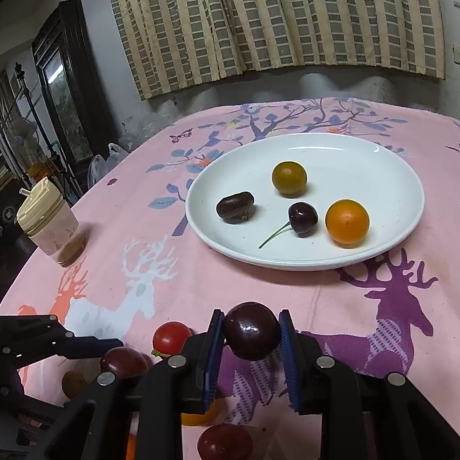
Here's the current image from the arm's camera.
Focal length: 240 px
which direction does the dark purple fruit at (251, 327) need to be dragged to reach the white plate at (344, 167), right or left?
right

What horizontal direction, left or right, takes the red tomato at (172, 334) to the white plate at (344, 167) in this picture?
right

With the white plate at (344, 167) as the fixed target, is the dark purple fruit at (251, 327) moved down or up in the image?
up

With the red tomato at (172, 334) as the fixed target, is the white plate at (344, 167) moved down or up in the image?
down

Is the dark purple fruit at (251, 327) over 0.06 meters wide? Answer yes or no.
no

